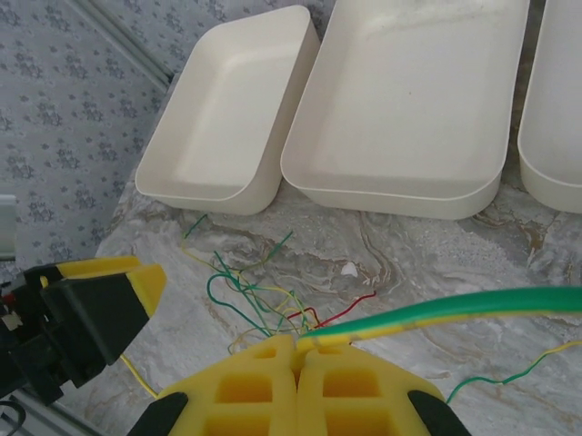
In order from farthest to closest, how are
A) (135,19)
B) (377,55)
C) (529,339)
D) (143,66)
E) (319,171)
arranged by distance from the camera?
(143,66)
(135,19)
(377,55)
(319,171)
(529,339)

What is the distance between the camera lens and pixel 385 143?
0.485m

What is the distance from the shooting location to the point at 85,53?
723 mm

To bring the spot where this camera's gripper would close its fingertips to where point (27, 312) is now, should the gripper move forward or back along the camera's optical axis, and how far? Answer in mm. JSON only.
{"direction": "forward", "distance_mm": 124}

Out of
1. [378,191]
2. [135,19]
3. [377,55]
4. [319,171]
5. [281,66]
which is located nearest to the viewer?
[378,191]

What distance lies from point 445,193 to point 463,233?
0.053 meters

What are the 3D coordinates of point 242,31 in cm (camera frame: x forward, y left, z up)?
(65.8, 9.3, 34.9)

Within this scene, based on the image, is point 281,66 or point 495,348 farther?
point 281,66

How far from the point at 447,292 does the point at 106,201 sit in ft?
2.331

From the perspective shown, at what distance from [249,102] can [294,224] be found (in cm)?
28.2

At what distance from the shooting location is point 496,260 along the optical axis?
0.369 meters

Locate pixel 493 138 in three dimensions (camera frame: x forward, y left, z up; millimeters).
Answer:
(417, -238, 95)

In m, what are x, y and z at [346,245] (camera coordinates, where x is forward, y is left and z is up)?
(0.456, -0.069, -0.035)

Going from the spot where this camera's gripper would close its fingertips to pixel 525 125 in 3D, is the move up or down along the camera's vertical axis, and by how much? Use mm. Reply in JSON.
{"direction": "up", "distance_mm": 127}

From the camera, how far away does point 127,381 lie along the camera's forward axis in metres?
0.530

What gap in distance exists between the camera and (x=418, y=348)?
37.0 cm

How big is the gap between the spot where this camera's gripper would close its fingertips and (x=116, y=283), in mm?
175

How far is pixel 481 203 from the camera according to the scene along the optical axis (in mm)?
362

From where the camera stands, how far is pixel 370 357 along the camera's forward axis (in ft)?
0.251

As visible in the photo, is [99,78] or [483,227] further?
[99,78]

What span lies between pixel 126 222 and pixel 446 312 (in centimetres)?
71.1

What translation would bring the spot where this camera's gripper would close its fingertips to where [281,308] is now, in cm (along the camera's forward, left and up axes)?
(36.8, 1.5, -8.2)

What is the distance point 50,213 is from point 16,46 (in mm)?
302

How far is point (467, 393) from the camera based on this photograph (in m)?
0.335

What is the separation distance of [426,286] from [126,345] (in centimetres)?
30.2

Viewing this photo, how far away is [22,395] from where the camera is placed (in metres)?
0.630

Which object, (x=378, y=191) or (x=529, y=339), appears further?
(x=378, y=191)
